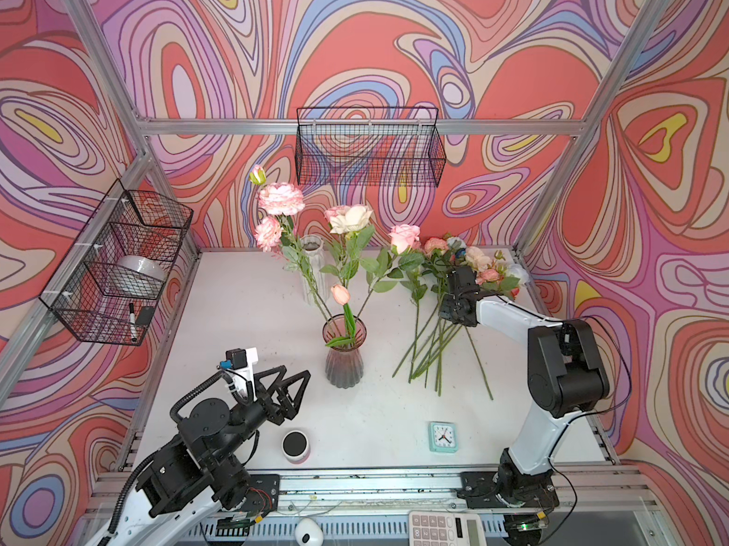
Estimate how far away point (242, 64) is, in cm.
83.7
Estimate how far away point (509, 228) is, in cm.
124.5
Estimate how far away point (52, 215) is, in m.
0.657
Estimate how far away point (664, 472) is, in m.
0.716
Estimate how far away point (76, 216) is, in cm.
71.8
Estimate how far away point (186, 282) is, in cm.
118.9
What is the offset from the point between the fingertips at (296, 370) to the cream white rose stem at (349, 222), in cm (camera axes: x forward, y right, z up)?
1.4, 10.5, 29.5
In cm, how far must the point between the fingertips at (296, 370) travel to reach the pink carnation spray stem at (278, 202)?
32.6
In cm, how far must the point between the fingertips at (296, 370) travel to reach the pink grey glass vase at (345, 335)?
16.8
